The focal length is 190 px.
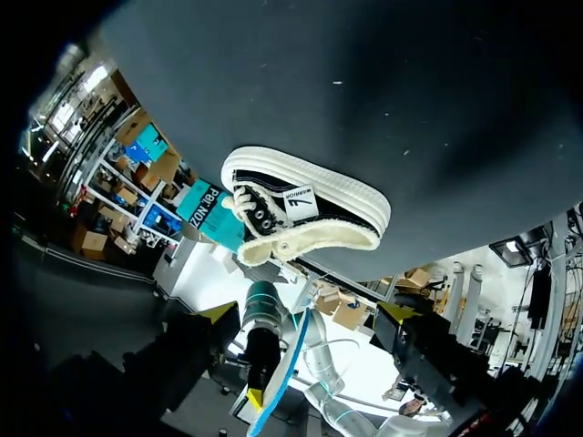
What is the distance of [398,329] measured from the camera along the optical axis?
6.9 cm

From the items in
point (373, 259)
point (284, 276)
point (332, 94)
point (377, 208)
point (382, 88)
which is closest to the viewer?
point (382, 88)

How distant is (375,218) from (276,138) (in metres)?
0.143

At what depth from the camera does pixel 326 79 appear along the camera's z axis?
0.105 m

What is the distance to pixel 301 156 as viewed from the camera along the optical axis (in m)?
0.211

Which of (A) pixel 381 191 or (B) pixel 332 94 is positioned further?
(A) pixel 381 191

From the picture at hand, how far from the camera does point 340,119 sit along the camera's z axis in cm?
13.6

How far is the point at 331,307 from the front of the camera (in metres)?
1.828

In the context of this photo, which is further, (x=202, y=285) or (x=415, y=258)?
(x=202, y=285)

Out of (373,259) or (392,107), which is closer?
(392,107)

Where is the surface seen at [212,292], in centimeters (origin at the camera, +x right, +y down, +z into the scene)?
(-188.8, 123.9, 349.5)

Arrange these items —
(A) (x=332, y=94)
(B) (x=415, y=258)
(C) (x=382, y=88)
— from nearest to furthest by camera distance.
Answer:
(C) (x=382, y=88)
(A) (x=332, y=94)
(B) (x=415, y=258)

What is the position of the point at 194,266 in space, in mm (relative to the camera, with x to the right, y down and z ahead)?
(-2404, 738, 3662)

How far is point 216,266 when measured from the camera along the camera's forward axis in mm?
3636

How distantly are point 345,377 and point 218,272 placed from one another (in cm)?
321.6

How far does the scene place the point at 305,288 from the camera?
1.435 meters

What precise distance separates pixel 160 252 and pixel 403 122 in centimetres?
485.5

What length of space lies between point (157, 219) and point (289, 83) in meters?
3.662

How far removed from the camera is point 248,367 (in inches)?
10.66

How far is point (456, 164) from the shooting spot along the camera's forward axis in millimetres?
104

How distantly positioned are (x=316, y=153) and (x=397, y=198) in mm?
99

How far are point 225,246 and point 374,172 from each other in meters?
0.516

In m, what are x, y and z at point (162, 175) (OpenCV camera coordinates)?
(-1.253, -0.507, 1.298)
